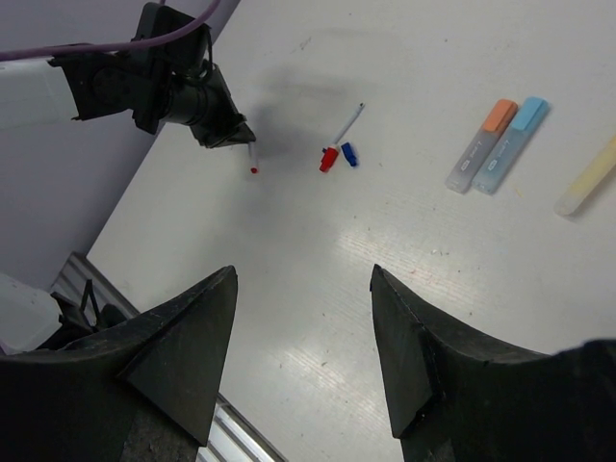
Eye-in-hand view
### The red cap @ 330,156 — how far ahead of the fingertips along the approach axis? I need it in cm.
32.8 cm.

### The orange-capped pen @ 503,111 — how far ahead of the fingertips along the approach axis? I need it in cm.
28.9 cm.

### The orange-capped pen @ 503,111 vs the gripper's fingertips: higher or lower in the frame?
Higher.

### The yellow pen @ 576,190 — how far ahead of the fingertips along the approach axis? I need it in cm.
18.2 cm.

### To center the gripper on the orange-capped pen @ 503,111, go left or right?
Right.

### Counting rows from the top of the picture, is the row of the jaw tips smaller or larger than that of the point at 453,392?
Smaller.

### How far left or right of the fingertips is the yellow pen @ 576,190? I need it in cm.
Right: 25.6 cm.

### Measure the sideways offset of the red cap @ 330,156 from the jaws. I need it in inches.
Right: 0.9 in.

